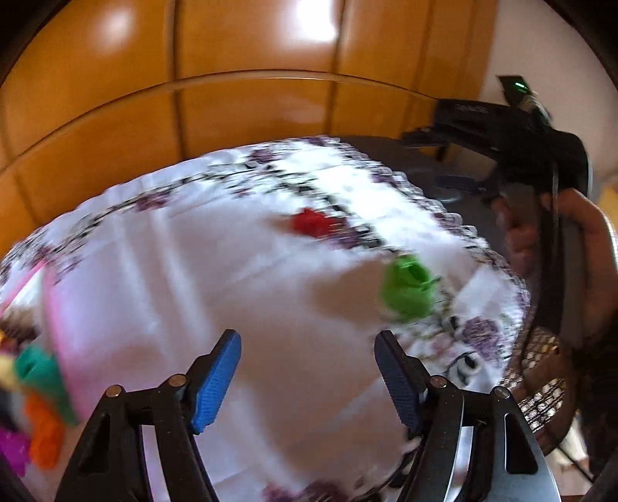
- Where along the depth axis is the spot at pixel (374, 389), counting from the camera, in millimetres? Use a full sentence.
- The distance from the camera to the spot at pixel (374, 389) is 156 millimetres.
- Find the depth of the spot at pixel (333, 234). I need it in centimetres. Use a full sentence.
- Measured from the camera, the spot at pixel (333, 234) is 26.8 centimetres away.
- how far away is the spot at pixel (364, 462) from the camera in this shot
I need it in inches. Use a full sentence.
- From the lens, the spot at pixel (364, 462) is about 4.6 inches away.
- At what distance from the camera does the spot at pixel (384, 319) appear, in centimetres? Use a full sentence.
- From where the picture was taken, the spot at pixel (384, 319) is about 19.8 centimetres away.
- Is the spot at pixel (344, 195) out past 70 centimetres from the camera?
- nope
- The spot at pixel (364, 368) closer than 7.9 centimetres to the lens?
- nope
